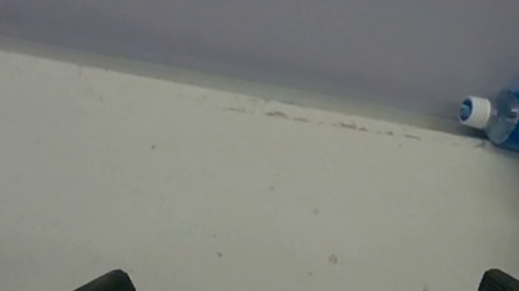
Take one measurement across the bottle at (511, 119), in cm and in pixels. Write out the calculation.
Actual span ≈ 6.0 cm
Edges: (505, 148), (518, 92)
Span in pixels = √((518 - 505)² + (148 - 92)²) = 57 px
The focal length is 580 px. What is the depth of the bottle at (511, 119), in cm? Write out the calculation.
Distance = focal length · actual span / span in pixels = 580 · 6.0 / 57 = 61.1 cm
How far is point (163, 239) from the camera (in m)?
0.457
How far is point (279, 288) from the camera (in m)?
0.474
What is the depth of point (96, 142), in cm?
47.5
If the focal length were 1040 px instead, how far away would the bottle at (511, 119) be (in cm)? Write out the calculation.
Distance = focal length · actual span / span in pixels = 1040 · 6.0 / 57 = 109.5 cm
